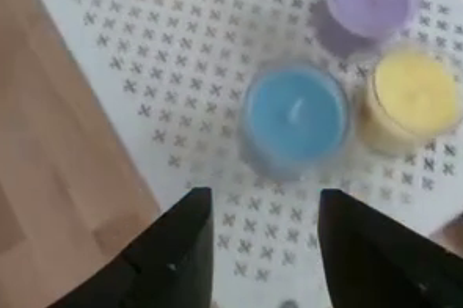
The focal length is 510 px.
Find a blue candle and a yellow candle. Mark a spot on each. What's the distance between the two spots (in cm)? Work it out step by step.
Blue candle: pixel (295, 113), depth ~ 24.5 cm
Yellow candle: pixel (413, 96), depth ~ 25.1 cm
Gap across the image ~ 6.0 cm
Depth gap = 25.1 - 24.5 = 0.6 cm
Distance = sqrt(gap across the image**2 + depth gap**2) = sqrt(6.0**2 + 0.6**2) = 6.0 cm
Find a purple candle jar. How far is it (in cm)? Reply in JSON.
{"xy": [368, 8], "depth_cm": 27.2}
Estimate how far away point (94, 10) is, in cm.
28.8
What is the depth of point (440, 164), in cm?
28.2
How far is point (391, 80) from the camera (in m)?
0.25
